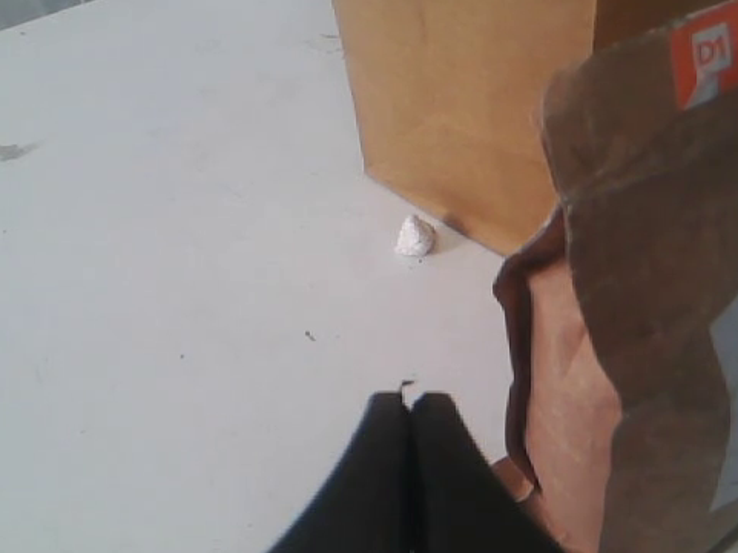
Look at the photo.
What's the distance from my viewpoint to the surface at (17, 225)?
around 43.1 cm
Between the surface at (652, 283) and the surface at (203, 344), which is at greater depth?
the surface at (203, 344)
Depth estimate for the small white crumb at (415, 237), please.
around 34.9 cm
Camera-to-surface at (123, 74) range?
around 55.2 cm
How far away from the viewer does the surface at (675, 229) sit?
around 14.9 cm
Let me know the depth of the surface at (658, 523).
around 19.6 cm
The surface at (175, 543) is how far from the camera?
around 27.2 cm
